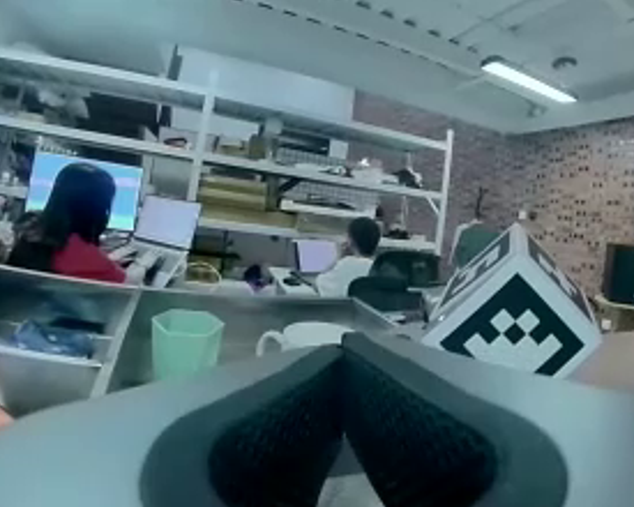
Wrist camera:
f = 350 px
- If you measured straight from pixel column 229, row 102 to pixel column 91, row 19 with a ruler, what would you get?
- 1.51 m
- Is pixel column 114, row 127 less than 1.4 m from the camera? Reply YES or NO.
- NO
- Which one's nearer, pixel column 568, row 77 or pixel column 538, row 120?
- Pixel column 568, row 77
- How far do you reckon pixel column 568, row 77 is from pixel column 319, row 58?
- 2.60 m
